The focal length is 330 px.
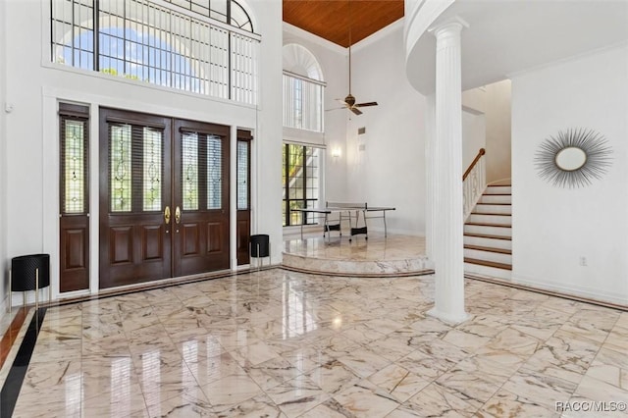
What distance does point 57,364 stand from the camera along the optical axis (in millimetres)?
2559

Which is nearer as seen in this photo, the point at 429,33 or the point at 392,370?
the point at 392,370

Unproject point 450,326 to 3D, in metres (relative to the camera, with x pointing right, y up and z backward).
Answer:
(1.37, -1.17, -3.33)

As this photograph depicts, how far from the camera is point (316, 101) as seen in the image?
9.96 m

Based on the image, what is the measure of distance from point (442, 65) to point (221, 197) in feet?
12.3

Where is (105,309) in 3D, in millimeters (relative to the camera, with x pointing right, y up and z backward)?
(-2367, -1142, -3787)

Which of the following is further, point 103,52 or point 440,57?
point 103,52

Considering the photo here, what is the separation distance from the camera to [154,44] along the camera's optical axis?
198 inches

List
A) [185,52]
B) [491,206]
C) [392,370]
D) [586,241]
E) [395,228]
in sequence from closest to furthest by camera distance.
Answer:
[392,370] < [586,241] < [185,52] < [491,206] < [395,228]

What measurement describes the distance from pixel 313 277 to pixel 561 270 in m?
3.41

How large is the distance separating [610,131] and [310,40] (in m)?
7.77

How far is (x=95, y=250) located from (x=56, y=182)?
3.13 ft

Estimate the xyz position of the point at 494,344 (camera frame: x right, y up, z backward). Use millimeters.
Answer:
(1563, -1180, -2896)

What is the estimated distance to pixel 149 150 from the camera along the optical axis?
480cm

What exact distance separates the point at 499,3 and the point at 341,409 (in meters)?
3.57

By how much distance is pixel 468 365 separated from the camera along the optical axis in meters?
2.54

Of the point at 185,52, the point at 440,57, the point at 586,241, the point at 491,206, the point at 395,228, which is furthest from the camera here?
the point at 395,228

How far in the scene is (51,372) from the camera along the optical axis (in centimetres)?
244

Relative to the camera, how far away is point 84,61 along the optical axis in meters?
4.44

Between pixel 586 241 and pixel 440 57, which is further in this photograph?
pixel 586 241

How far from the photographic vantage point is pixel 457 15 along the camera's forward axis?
322cm

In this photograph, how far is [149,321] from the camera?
136 inches

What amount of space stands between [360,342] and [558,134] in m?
3.81
